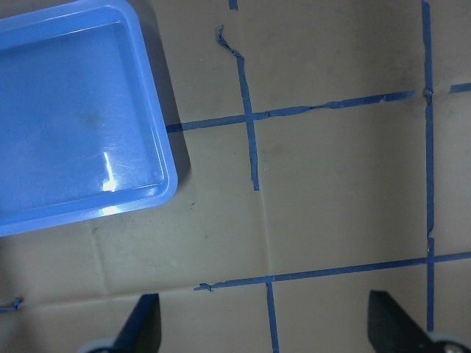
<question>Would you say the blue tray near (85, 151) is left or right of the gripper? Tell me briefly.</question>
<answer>Easy: left.</answer>
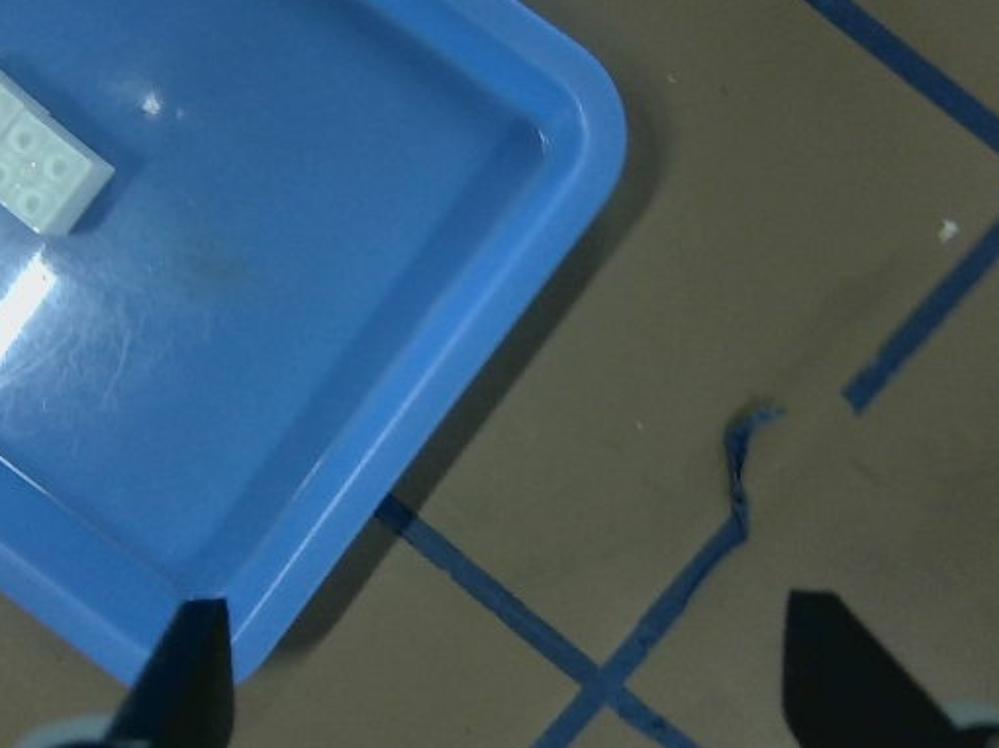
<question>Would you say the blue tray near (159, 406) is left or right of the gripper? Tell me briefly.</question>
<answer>Easy: left.</answer>
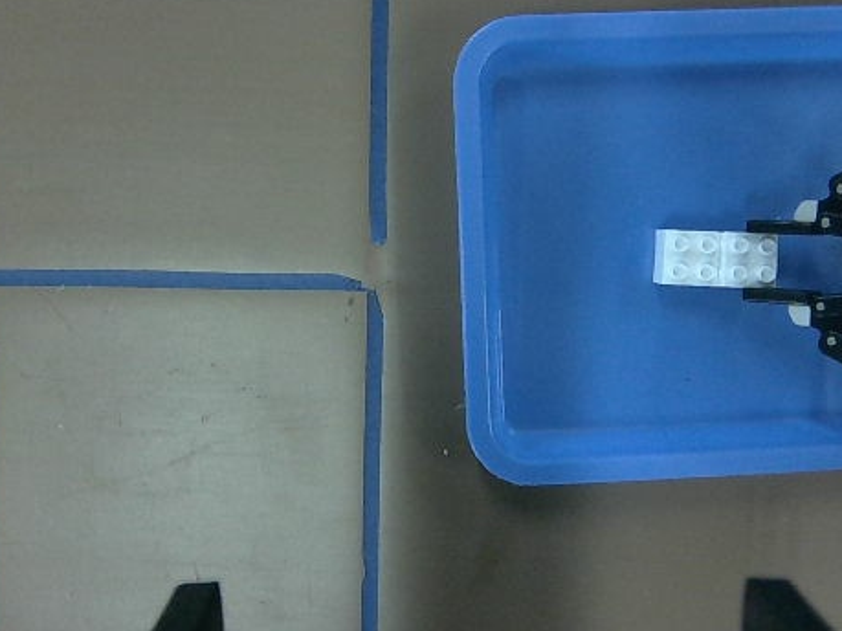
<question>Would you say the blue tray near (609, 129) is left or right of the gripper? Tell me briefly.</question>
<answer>Easy: right.</answer>
